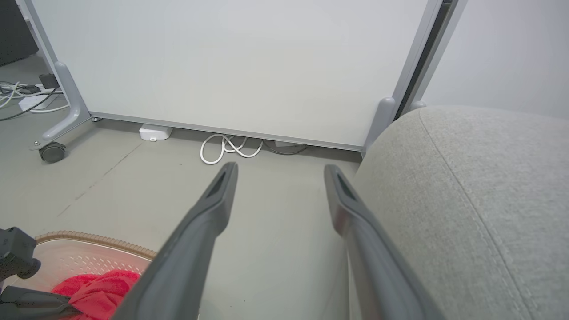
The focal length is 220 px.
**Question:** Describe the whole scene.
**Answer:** A gripper's two fingers reach over a grey floor, with a large white board on a wheeled frame ahead and white cables on the floor near it. A rounded, grey fabric-covered piece of furniture fills the right side. At the lower left is a container with red cloth-like material in it.

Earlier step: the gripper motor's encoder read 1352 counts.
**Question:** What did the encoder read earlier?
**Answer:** The gripper motor's encoder read 1352 counts.

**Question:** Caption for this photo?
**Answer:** Gripper view of a room floor

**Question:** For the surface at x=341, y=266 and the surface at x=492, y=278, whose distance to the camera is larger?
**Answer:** The surface at x=341, y=266.

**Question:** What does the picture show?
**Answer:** Two grey gripper fingers point over a pale floor towards a white board on a wheeled frame, with a grey fabric-covered piece of furniture on the right.

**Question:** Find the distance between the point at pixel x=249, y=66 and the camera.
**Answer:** About 55.4 centimetres.

